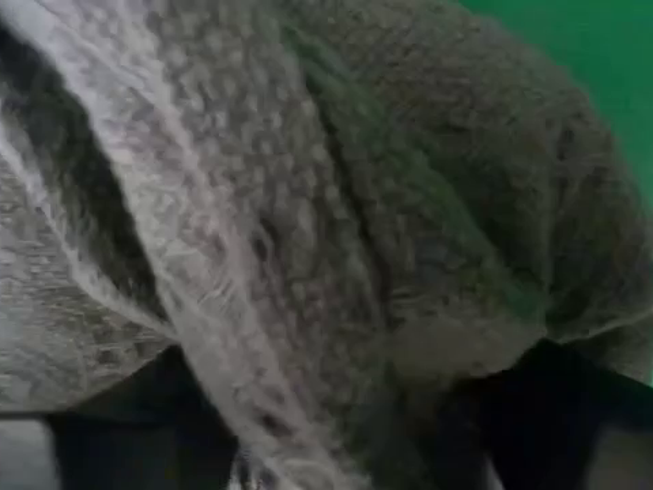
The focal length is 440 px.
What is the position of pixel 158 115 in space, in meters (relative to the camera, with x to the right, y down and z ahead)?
(-0.024, -0.018, 0.061)

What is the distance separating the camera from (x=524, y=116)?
7.9 cm

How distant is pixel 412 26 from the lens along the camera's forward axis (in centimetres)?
7.5

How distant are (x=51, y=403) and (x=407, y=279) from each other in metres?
0.083

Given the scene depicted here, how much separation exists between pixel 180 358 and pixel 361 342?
0.100ft

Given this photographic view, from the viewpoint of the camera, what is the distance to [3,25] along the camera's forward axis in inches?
2.66

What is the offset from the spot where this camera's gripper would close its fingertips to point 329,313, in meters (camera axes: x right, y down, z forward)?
(-0.005, -0.010, -0.043)

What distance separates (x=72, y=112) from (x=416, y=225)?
0.060m

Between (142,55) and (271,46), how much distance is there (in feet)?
0.057

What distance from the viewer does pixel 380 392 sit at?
0.073 meters

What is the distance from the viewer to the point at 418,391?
79 millimetres

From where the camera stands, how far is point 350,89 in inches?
2.65

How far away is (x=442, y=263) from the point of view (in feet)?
0.233

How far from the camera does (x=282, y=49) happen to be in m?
0.062

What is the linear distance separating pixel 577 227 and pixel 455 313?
0.108 ft

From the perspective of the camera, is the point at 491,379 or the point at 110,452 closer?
the point at 110,452

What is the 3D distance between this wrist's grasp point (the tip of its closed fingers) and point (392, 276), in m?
0.043

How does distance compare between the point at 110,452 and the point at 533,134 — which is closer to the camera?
the point at 110,452

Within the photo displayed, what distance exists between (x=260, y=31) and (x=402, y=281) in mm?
42

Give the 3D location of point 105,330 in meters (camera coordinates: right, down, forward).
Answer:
(-0.045, 0.017, 0.088)

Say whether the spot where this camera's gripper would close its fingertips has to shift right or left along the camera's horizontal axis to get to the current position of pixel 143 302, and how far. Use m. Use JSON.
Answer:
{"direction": "left", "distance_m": 0.039}

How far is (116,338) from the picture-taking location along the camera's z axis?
8.9 centimetres

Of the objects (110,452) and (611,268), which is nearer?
(110,452)

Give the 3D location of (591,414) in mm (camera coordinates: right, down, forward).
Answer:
(36, 23, 60)
